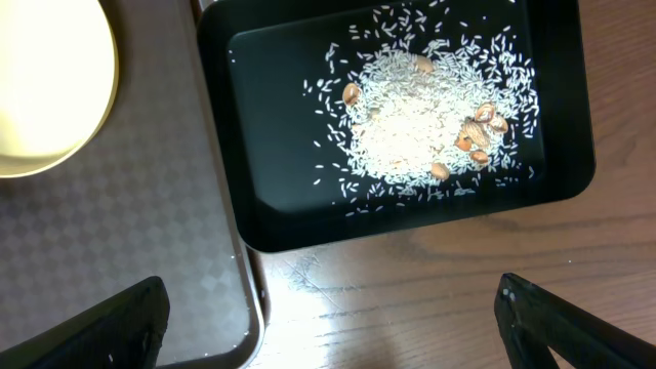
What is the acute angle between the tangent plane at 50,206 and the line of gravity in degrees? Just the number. 89
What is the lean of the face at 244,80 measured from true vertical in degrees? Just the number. 89
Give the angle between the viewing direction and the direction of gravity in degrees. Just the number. 7
